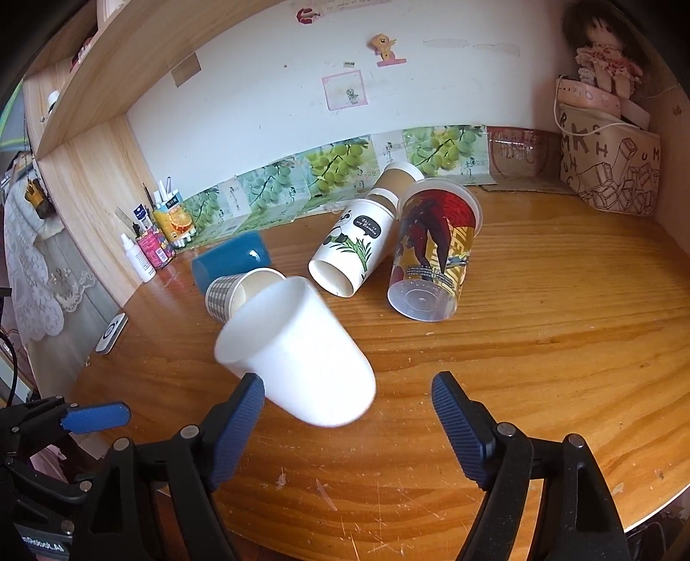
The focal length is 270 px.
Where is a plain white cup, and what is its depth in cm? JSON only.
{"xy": [298, 350], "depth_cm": 11.9}
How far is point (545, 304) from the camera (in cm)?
19.2
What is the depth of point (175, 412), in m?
0.21
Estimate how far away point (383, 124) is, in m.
0.39
